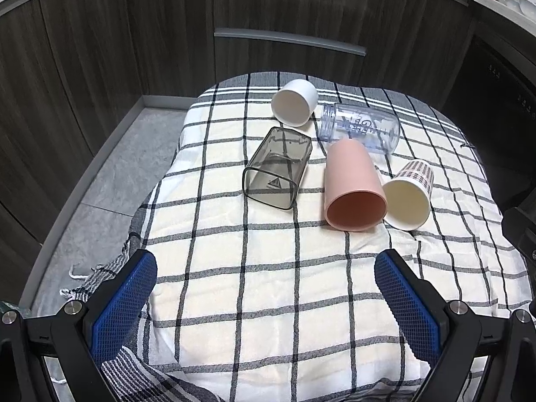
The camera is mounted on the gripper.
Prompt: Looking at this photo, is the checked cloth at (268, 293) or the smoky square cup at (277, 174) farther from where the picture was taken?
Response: Farther: the smoky square cup

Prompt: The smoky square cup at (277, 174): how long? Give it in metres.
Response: About 0.104 metres.

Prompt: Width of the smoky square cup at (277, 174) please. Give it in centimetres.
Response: I'd say 6.5 centimetres.

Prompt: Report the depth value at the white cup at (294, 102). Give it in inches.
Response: I'd say 16.2 inches.

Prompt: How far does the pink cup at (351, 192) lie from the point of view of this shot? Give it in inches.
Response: It's roughly 10.6 inches from the lens.

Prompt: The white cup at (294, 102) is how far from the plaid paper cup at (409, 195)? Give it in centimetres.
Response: The distance is about 22.5 centimetres.

